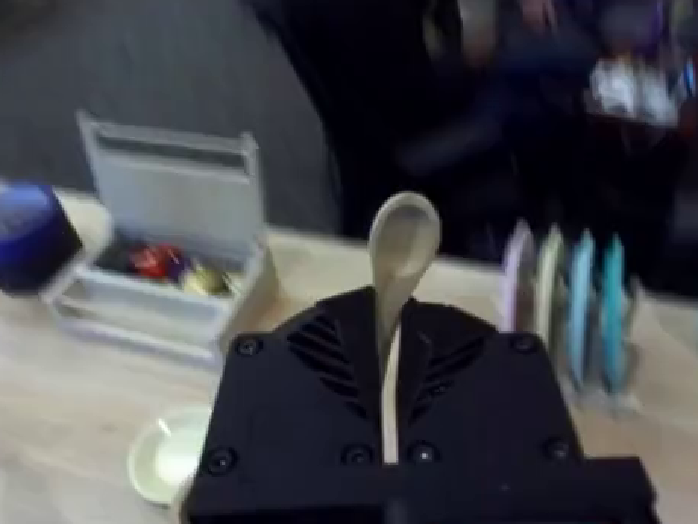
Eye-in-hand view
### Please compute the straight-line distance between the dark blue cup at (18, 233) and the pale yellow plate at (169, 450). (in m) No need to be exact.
They're about 0.28 m apart.

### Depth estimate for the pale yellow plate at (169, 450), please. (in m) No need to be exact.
About 0.45 m.

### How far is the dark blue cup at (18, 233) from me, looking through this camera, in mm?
Close to 566 mm.

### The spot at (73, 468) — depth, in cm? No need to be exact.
Roughly 45 cm from the viewpoint.

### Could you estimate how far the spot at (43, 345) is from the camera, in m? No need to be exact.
Maybe 0.55 m.

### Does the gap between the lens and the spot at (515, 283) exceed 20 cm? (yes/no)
yes

